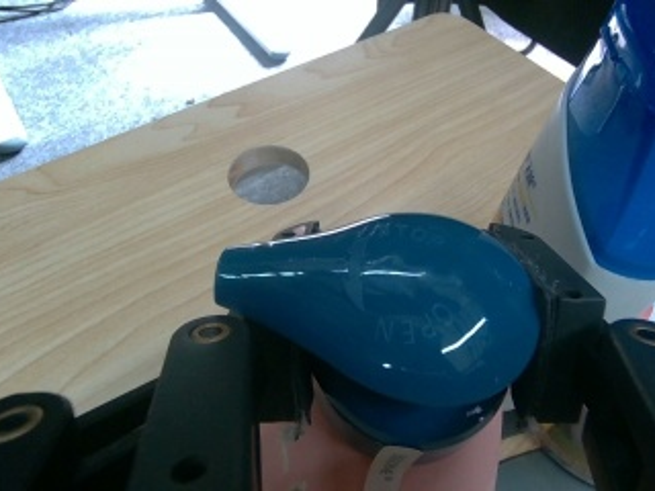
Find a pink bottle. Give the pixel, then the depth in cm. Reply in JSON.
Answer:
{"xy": [379, 461], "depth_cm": 8.7}

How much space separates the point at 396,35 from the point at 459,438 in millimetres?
365

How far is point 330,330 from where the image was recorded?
2.89 inches

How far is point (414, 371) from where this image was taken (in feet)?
0.227

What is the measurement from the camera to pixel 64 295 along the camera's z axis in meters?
0.233

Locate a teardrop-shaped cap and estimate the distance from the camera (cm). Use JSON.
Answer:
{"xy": [379, 301], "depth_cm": 7.2}

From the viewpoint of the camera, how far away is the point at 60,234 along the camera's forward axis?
0.255 meters

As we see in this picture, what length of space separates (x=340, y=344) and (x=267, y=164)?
23.7 cm

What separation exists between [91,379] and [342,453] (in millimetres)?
160

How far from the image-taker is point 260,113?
0.315 m

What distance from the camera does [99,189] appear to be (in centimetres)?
27.3

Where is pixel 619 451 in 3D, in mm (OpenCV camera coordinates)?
(45, 32, 64)

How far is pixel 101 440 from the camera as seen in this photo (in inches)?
2.68

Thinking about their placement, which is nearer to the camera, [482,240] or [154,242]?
[482,240]

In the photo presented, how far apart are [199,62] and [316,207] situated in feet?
4.146

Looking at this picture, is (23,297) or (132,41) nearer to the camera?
(23,297)

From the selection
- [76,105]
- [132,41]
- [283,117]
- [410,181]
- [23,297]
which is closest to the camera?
[23,297]

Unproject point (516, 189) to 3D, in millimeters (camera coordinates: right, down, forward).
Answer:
(52, -15, 117)

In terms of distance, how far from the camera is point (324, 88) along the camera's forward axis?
33.2 centimetres
